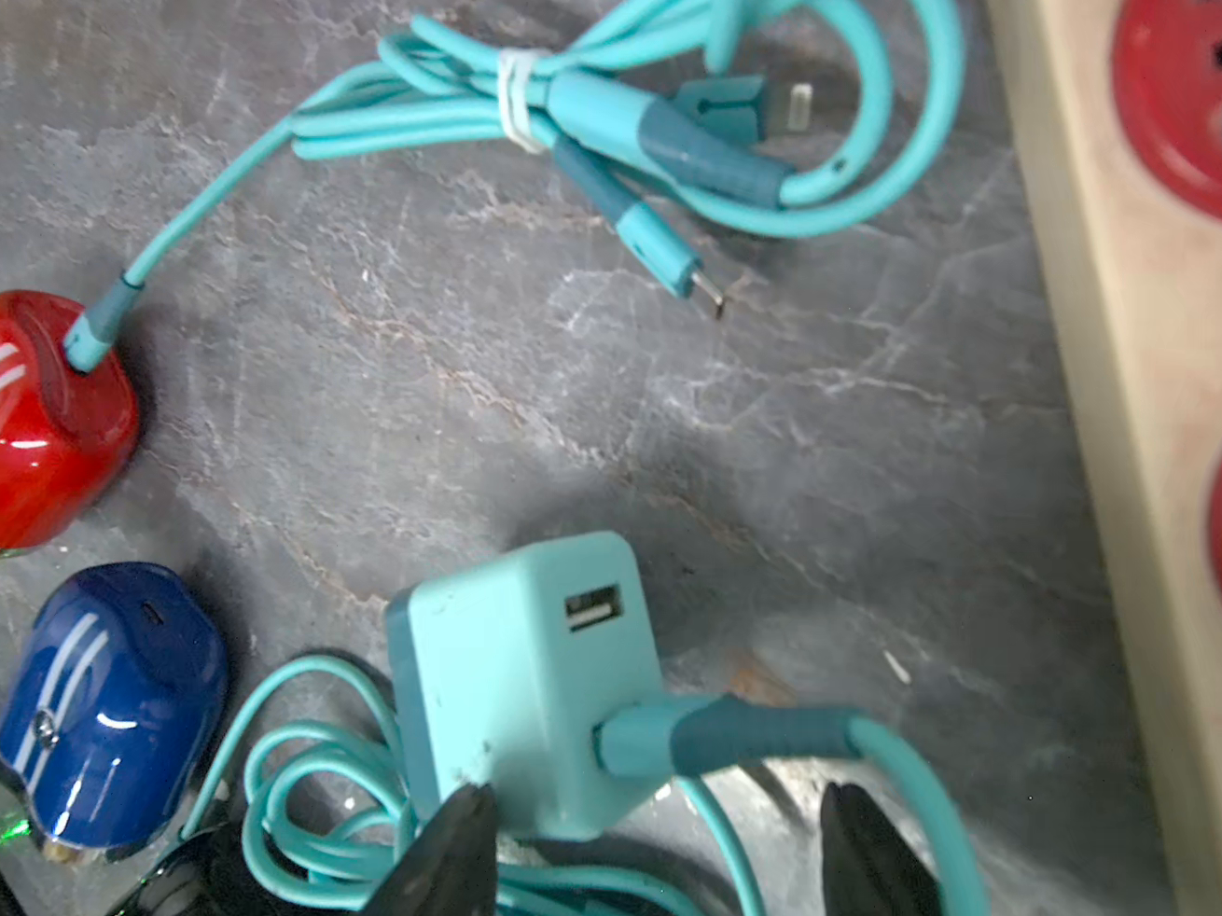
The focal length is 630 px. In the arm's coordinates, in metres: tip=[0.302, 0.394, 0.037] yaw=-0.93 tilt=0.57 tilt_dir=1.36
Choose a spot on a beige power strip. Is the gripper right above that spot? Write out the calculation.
Beige power strip: at (1197, 307)
Where the gripper would land: (717, 737)
Gap right in the picture ≈ 0.060 m
Gap up in the picture ≈ 0.067 m
Picture right, in the arm's axes = (cos(yaw), sin(yaw)) = (cos(-0.93), sin(-0.93)) = (0.598, -0.802)
Picture up, in the arm's axes = (-sin(yaw), cos(yaw)) = (0.802, 0.598)
Move = gap right × picture right + gap up × picture up = 0.060 × (0.598, -0.802) + 0.067 × (0.802, 0.598) = (0.090, -0.008) m
Target = tip + move = (0.302, 0.394) + (0.090, -0.008) = (0.392, 0.386) m
Length of the move = √(0.090² + (-0.008)²) = 0.090 m
Lined up (within 0.02 m)? 0.090 ≥ 0.02, so no
